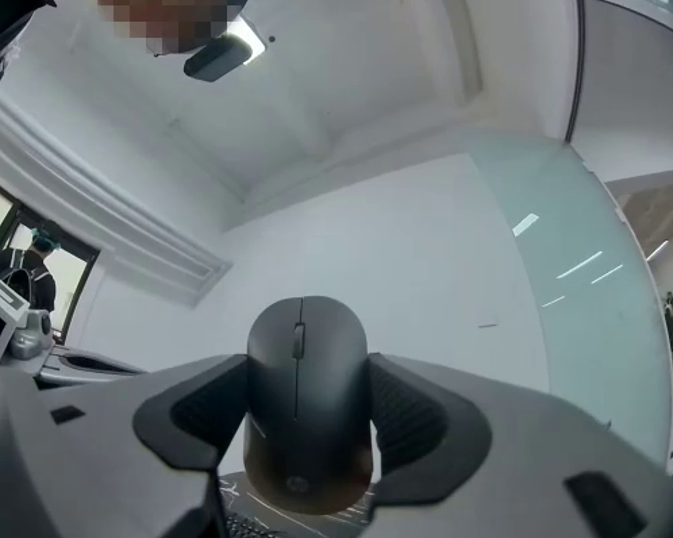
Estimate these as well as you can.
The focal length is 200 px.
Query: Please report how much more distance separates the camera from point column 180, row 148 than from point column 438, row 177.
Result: 0.40 m
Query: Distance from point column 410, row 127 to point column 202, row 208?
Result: 2.21 m
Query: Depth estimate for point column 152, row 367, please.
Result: 1.23 m
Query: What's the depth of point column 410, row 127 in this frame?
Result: 1.60 m
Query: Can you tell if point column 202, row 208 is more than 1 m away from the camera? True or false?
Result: true
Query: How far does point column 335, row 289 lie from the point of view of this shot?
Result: 1.17 m
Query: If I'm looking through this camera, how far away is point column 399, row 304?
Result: 0.99 m
